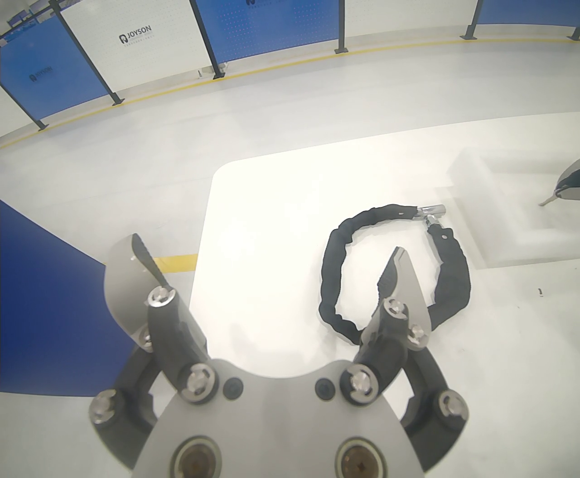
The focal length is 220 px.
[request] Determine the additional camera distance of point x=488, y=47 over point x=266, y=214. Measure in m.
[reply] 1.57 m.
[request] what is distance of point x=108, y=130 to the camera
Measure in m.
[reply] 2.24 m.
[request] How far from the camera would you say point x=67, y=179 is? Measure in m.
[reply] 1.86 m.
